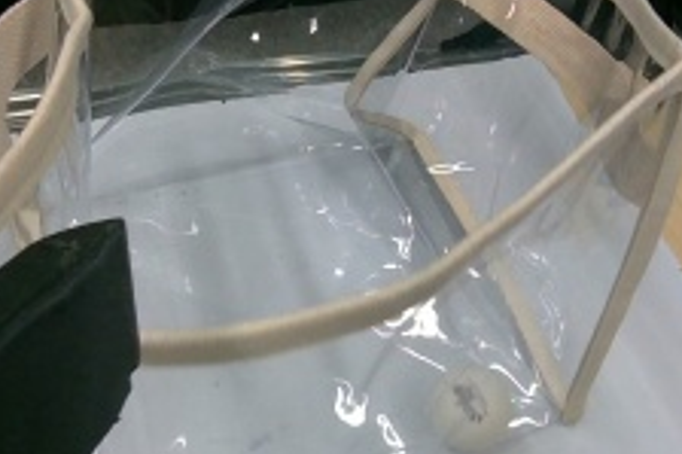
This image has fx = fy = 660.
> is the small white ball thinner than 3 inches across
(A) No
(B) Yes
(B) Yes
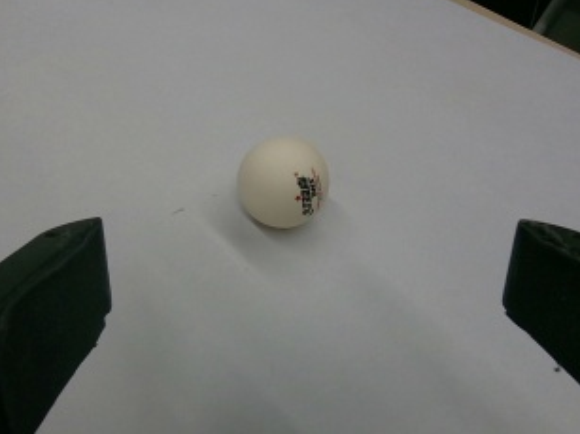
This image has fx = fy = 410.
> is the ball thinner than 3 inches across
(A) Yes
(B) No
(A) Yes
